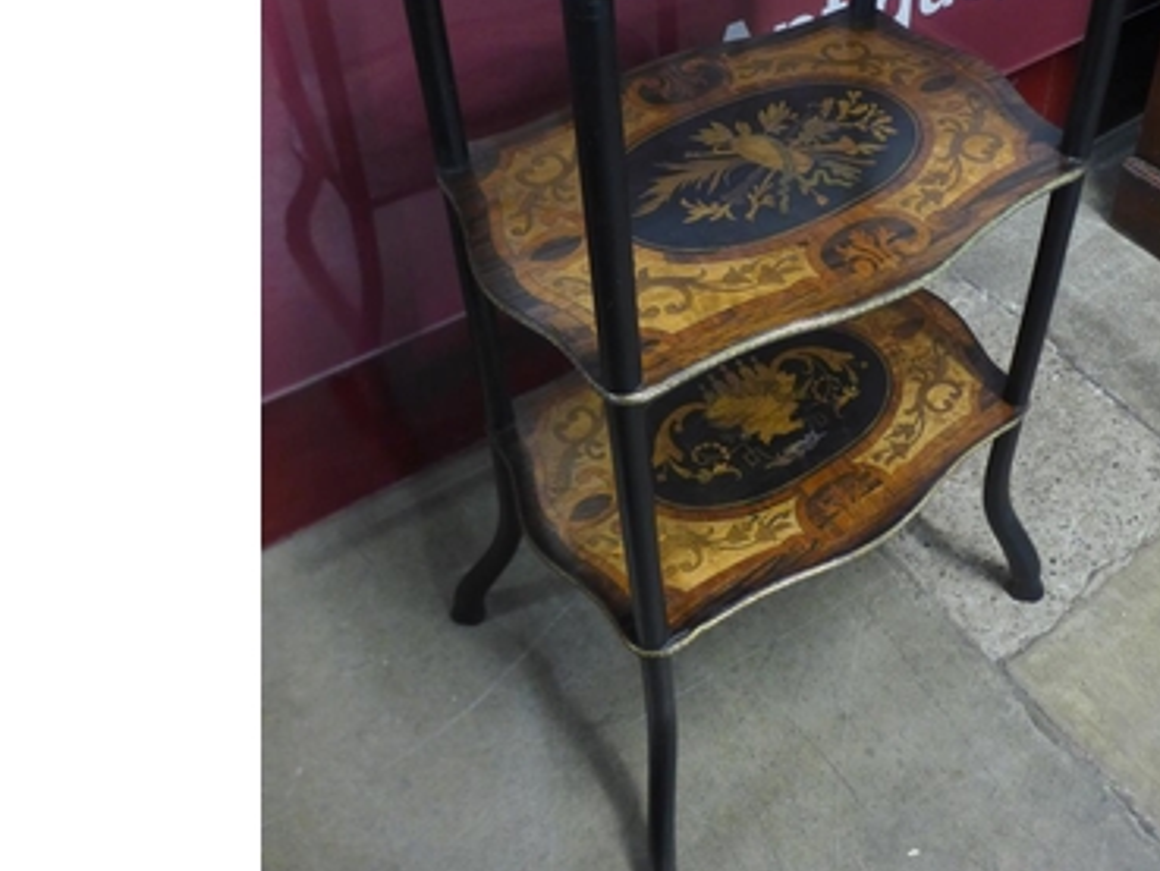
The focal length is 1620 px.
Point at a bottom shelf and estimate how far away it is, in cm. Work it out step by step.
Pixel: (765, 457)
Edge pixels: (539, 539), (998, 375)
Span in pixels = √((998 - 539)² + (539 - 375)²) = 487 px
Actual span ≈ 33.0 cm
Depth = focal length · actual span / span in pixels = 1620 · 33.0 / 487 = 109.8 cm
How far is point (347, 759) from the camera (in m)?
1.12
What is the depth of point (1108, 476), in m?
1.33
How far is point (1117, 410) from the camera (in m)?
1.39
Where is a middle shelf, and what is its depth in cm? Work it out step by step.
Pixel: (759, 193)
Edge pixels: (476, 262), (1042, 124)
Span in pixels = √((1042 - 476)² + (262 - 124)²) = 583 px
Actual span ≈ 36.0 cm
Depth = focal length · actual span / span in pixels = 1620 · 36.0 / 583 = 100.0 cm
